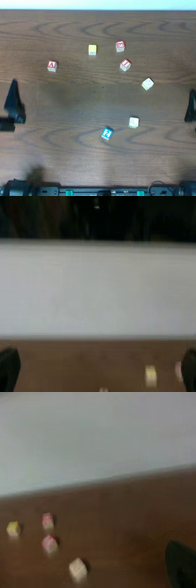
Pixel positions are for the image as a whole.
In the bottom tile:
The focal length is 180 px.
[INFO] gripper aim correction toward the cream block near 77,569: Right: 0.2 centimeters and down: 26.7 centimeters.
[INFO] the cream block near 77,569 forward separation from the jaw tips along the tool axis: 22.3 centimeters.
